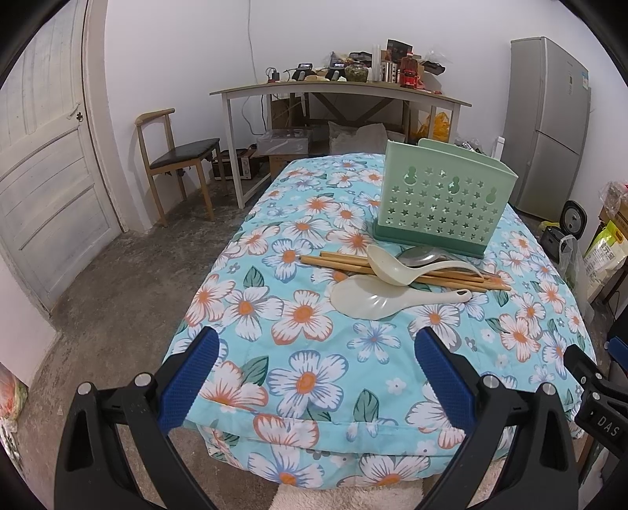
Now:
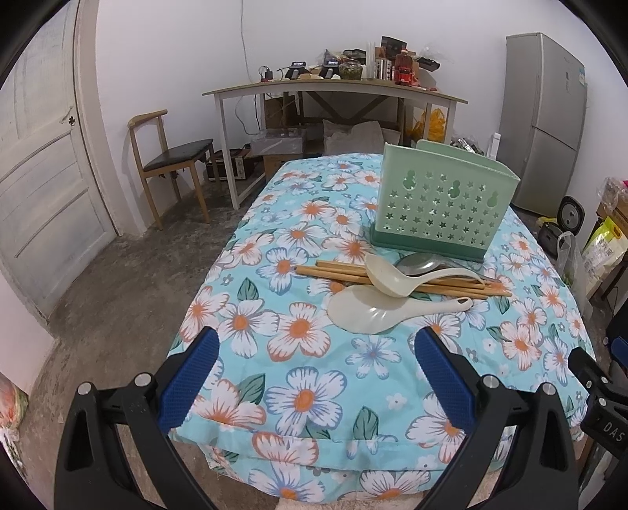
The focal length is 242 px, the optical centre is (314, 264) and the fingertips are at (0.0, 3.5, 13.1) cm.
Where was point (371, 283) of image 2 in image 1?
[373, 273]
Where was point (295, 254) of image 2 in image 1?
[300, 245]
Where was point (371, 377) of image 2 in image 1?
[371, 362]
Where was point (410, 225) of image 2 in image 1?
[412, 220]
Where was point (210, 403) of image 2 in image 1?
[213, 384]
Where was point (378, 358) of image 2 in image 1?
[379, 343]
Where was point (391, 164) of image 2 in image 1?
[392, 159]
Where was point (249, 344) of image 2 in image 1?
[254, 328]
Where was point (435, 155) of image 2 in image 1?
[435, 152]
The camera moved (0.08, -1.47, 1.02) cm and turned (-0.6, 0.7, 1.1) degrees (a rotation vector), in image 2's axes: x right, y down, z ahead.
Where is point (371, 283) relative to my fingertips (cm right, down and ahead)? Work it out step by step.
Match in image 1: (373, 273)
Lens distortion: small
Corrected for the turn = (373, 273) rotated by (0.6, -0.7, -1.1) degrees = (370, 269)
Parallax in y = 269 − 283 = -14 px
Pixels from centre = 269 − 264 = 5 px
Depth = (focal length × move down − pixels from centre × move ahead) ÷ parallax = (242 × (-1.47) − 5 × 1.02) ÷ (-14) = (-355.74 − 5.1) ÷ (-14) = -360.84 ÷ (-14) = 25.8 cm
Right of the camera ≈ 6.3 cm
Down from the camera ≈ 2.1 cm
Offset = (right, down, depth) − fingertips = (6.3, 2.1, 25.8) − (0.0, 3.5, 13.1) = (6.3, -1.4, 12.7) cm
Between the fingers? no
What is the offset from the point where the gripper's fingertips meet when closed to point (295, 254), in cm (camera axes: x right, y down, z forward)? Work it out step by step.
Match in image 1: (300, 245)
Lens distortion: small
Corrected for the turn = (300, 245) rotated by (0.6, -0.7, -1.1) degrees = (297, 243)
Parallax in y = 243 − 254 = -11 px
Pixels from centre = 243 − 264 = -21 px
Depth = (focal length × move down − pixels from centre × move ahead) ÷ parallax = (242 × (-1.47) − (-21) × 1.02) ÷ (-11) = (-355.74 − (-21.42)) ÷ (-11) = -334.32 ÷ (-11) = 30.4 cm
Right of the camera = (x − centre x) × depth ÷ focal length = (295 − 314) × 30.4 ÷ 242 = -2.4 cm
Down from the camera = (y − centre y) × depth ÷ focal length = (254 − 264) × 30.4 ÷ 242 = -1.3 cm
Offset = (right, down, depth) − fingertips = (-2.4, -1.3, 30.4) − (0.0, 3.5, 13.1) = (-2.4, -4.8, 17.3) cm
Between the fingers? no
